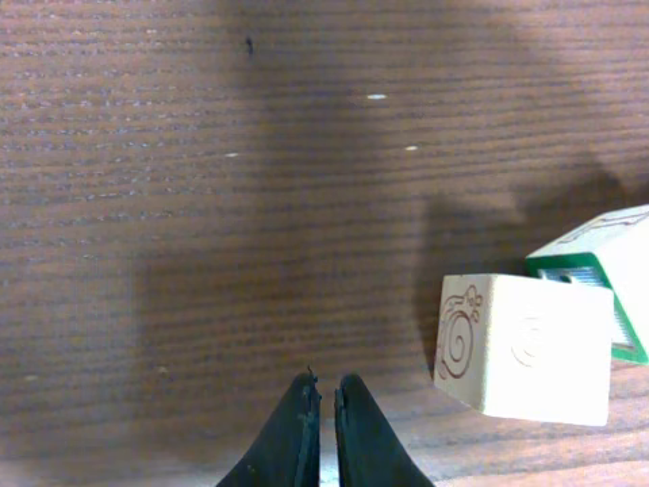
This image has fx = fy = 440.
Could you estimate how far the point at [218, 380] is from the camera?
Answer: 11.3 centimetres
Depth to the point at [138, 209], please.
Answer: 11.4 centimetres
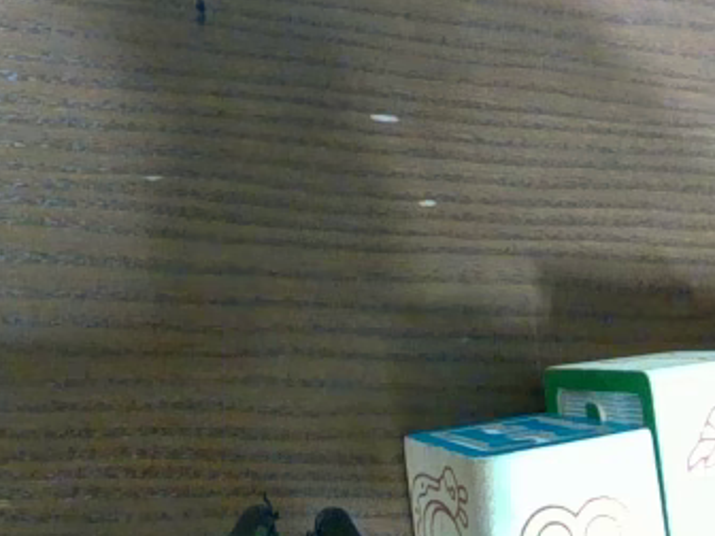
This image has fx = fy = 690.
Could you estimate how far the point at [590, 207] is from the camera?
Answer: 14.4 centimetres
Depth to the point at [209, 222], please.
Answer: 11.9 centimetres
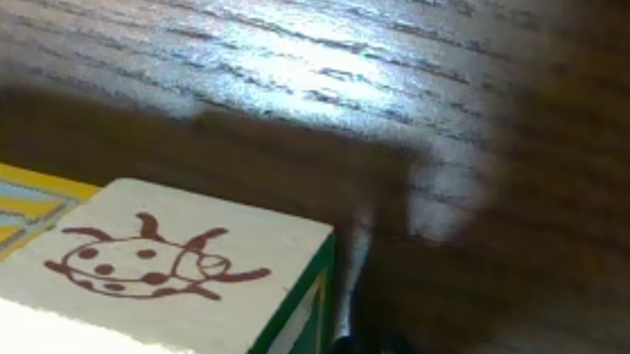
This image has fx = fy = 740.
Could you estimate how far the point at [529, 334] is from the camera?
Answer: 8.9 centimetres
Depth to the point at [330, 282], please.
Answer: 9.3 centimetres
